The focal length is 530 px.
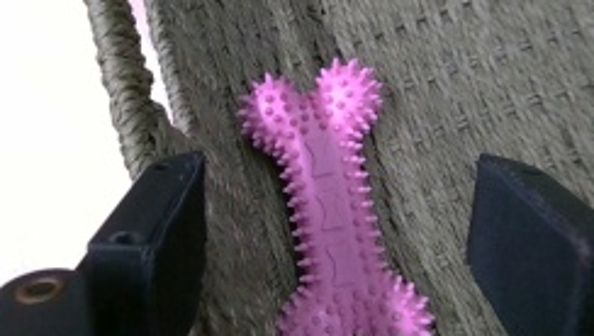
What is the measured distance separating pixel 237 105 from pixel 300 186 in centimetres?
5.8

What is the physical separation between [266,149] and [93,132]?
0.097 metres

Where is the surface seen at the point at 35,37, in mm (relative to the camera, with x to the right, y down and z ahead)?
(-135, -67, 267)

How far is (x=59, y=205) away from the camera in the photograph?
0.253 meters

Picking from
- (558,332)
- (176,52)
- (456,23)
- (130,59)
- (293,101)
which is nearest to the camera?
(558,332)

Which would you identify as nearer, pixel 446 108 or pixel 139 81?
pixel 139 81

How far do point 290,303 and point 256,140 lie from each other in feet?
0.214

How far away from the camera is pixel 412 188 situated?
0.734 feet

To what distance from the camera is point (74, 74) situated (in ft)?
0.854

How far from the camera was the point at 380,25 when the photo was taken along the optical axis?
23.4 cm

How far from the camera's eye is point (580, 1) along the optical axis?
0.732 ft

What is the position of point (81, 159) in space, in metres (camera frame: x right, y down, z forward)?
(-0.105, -0.004, 0.254)

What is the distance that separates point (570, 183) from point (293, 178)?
0.367 ft

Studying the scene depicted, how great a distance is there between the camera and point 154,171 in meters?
0.091

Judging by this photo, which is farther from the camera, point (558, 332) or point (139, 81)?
point (139, 81)

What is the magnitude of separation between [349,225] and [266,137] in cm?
4.7

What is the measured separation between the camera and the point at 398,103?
0.229 m

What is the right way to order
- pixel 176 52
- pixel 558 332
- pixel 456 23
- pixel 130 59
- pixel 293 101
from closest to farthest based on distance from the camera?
pixel 558 332, pixel 130 59, pixel 176 52, pixel 293 101, pixel 456 23

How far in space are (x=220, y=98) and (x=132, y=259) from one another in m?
0.171

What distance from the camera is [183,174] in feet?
0.299

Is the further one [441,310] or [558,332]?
[441,310]

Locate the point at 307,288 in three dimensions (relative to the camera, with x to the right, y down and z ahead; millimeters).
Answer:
(4, 46, 204)

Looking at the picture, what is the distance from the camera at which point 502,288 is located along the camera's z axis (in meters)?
0.092
